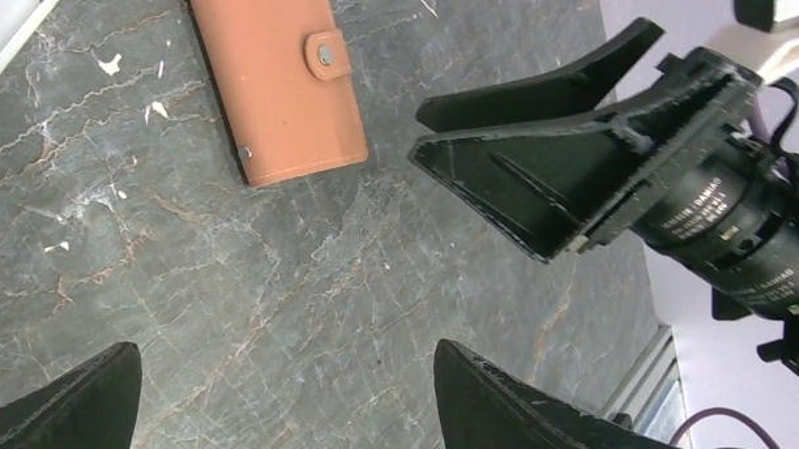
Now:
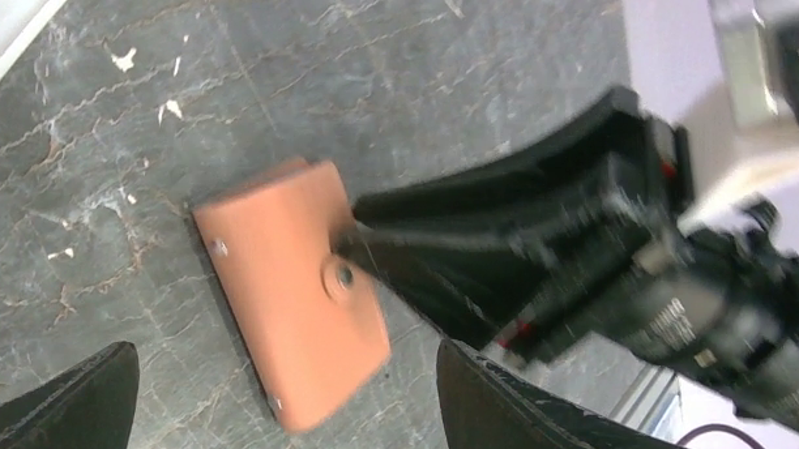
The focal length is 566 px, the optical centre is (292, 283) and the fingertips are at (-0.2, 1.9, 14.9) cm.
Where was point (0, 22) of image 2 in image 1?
out of view
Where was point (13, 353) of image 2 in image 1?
[15, 340]
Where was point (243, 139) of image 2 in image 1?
[227, 136]
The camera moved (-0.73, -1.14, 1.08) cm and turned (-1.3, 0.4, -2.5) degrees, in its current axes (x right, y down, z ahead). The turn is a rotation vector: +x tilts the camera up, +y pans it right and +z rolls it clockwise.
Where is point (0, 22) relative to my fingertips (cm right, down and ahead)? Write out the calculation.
In image 1: out of view, so can't triangulate
Depth: about 14.7 cm
Right of the camera: about -7.7 cm
Down from the camera: about -6.9 cm
Offset = (right, down, depth) - fingertips = (-7.7, -6.9, 14.7) - (-0.2, 1.9, 14.9) = (-7.5, -8.8, -0.2) cm
Would closing now pinch that exact spot? no
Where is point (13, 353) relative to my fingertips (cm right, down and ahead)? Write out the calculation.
In image 1: (15, 340)
Lens distortion: small
Without the rotation = (15, 340) rotated by (1.3, -0.4, 2.5) degrees = (9, 315)
Shift in y = 315 - 353 = -38 px
Pixels from centre = 315 - 283 = 32 px
Depth = (focal length * move down - pixels from centre * move ahead) / shift = (566 * (-1.14) - 32 * 1.08) / (-38) = (-645.24 - 34.56) / (-38) = -679.8 / (-38) = 17.9 cm
Right of the camera = (x - centre x) * depth / focal length = (13 - 292) * 17.9 / 566 = -8.8 cm
Down from the camera = (y - centre y) * depth / focal length = (353 - 283) * 17.9 / 566 = 2.2 cm
Offset = (right, down, depth) - fingertips = (-8.8, 2.2, 17.9) - (-0.2, 1.9, 14.9) = (-8.6, 0.3, 3.0) cm
Would closing now pinch that exact spot? no
